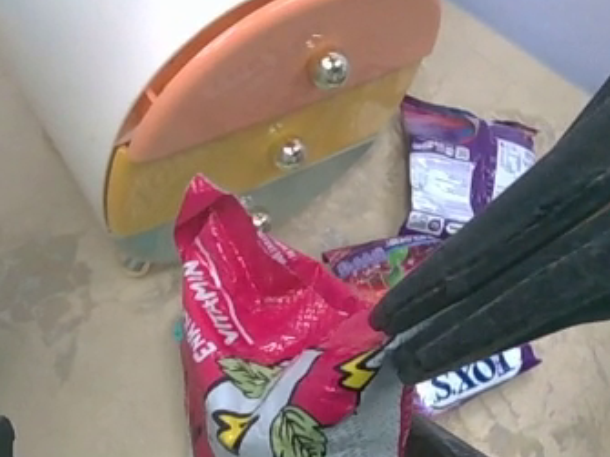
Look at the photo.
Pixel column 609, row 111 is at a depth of 8 centimetres.
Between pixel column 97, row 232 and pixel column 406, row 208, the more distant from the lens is pixel column 406, row 208.
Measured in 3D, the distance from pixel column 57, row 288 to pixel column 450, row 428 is 31 centimetres.
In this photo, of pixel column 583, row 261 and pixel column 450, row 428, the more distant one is pixel column 450, row 428.
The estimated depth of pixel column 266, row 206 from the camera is 52 centimetres.
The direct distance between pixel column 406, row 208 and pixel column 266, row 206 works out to 16 centimetres.
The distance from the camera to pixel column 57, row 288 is 50 centimetres.
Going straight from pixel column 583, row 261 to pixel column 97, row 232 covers 49 centimetres.
